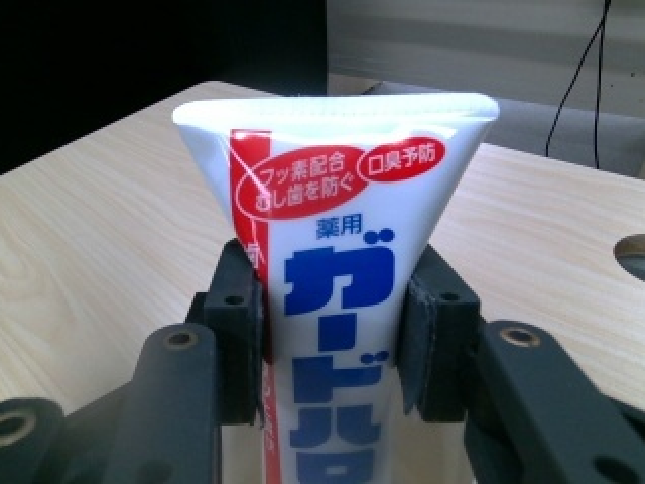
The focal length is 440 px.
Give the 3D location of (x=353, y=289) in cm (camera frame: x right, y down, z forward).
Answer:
(0.6, 0.9, 8.4)

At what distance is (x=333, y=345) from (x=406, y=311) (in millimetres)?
16

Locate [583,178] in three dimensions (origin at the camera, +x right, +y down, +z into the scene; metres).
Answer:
(0.195, -0.048, 0.346)

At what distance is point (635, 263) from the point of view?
30.1cm

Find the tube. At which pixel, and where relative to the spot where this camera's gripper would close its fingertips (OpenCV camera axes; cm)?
[341,230], offset (0.5, -0.8, -3.3)

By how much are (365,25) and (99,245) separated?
1339 millimetres

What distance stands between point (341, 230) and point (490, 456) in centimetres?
4.2

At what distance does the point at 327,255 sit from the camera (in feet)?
0.265

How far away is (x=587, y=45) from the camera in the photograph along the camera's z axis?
114.8 cm

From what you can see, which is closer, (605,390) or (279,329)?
(279,329)

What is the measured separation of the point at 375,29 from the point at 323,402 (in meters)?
1.523

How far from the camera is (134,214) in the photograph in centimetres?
37.1

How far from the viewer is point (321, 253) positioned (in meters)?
0.081

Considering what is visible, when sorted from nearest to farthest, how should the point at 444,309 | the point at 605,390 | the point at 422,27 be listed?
the point at 444,309
the point at 605,390
the point at 422,27

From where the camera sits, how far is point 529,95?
4.263ft

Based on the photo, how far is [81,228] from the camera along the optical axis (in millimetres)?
362

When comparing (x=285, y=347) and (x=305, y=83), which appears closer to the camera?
(x=285, y=347)

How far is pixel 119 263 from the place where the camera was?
0.321m
